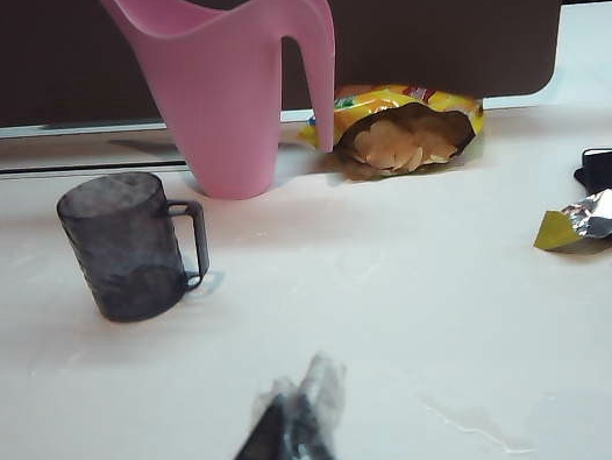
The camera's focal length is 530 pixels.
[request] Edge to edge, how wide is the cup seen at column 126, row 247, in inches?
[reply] 4.0
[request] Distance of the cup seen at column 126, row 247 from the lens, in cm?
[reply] 39.3
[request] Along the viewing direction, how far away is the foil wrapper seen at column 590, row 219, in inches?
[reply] 17.6
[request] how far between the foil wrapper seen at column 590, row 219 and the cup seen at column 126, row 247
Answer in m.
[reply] 0.374
